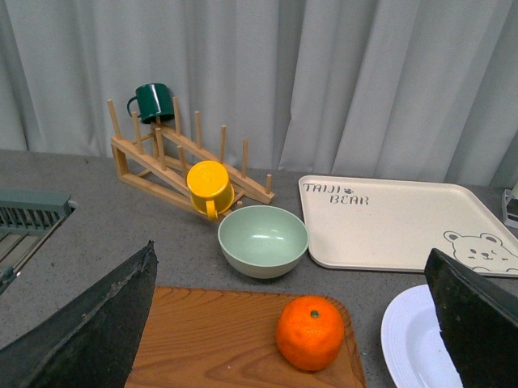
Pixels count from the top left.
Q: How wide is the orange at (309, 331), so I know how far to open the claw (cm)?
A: ~6.9 cm.
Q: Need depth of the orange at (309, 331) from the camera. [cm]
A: ~32.8 cm.
